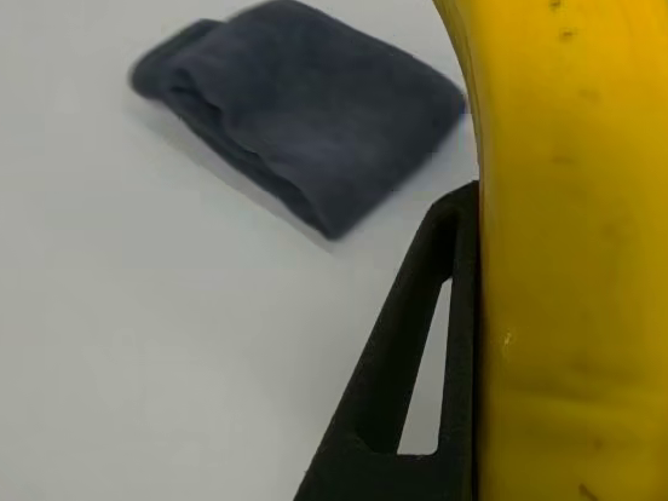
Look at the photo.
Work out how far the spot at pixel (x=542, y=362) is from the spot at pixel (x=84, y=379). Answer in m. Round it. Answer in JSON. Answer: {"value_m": 0.30}
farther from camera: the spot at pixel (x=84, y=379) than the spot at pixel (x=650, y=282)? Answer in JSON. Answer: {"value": true}
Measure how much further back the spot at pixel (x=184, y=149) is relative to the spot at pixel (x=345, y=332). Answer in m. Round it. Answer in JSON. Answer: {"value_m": 0.06}
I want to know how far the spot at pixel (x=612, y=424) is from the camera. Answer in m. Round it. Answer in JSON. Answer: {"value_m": 0.08}
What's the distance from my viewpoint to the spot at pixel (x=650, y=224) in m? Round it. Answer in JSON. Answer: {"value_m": 0.08}
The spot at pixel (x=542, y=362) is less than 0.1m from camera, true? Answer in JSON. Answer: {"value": true}
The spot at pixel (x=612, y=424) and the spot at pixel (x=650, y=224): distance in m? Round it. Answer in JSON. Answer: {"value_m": 0.02}
